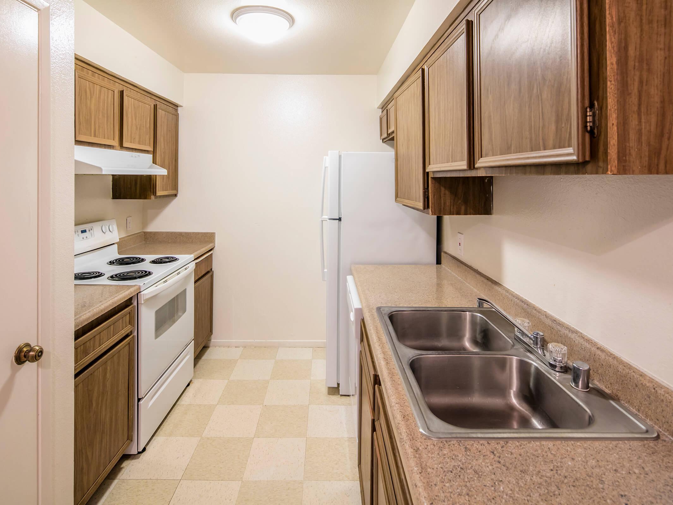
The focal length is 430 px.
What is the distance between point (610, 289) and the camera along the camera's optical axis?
113 cm

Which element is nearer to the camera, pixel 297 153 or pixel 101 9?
pixel 101 9

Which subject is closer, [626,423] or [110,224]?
[626,423]

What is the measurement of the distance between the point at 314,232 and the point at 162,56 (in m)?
1.78

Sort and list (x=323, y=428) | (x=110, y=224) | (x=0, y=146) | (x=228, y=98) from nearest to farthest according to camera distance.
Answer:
(x=0, y=146) < (x=323, y=428) < (x=110, y=224) < (x=228, y=98)

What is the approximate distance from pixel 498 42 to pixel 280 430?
2199 mm

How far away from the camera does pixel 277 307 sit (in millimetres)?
3811

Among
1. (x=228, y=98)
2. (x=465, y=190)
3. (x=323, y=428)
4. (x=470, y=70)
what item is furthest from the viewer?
(x=228, y=98)

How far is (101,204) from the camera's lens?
2.95m

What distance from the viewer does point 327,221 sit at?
2.88 m

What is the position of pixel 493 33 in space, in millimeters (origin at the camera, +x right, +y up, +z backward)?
(438, 611, -1197)

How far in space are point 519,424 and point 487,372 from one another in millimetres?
165

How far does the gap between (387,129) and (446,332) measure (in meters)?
1.98

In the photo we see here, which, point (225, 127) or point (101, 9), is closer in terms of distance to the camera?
point (101, 9)

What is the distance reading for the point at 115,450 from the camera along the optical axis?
195 cm

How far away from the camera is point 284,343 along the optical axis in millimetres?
3828

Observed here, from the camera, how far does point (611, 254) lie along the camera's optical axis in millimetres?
1128

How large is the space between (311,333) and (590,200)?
293 cm

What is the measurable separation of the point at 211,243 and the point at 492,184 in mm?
2453

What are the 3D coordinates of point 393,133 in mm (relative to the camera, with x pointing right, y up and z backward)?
(416, 862, -3108)

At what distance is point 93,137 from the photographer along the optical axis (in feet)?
7.61

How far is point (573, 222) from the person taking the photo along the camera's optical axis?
131 cm

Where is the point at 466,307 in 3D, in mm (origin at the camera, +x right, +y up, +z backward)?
(541, -230, -1788)
